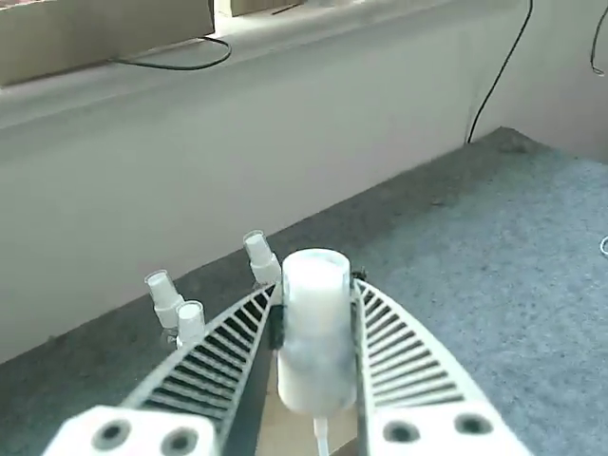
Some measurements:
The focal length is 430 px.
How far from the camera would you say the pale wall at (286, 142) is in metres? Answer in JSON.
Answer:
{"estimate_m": 0.537}
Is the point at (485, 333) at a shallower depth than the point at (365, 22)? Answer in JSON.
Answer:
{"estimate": true}
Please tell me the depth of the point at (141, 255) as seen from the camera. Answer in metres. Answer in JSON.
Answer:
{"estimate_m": 0.496}
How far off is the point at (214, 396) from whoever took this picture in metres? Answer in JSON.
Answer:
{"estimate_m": 0.090}
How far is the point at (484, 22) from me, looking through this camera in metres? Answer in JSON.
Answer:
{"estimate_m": 0.618}
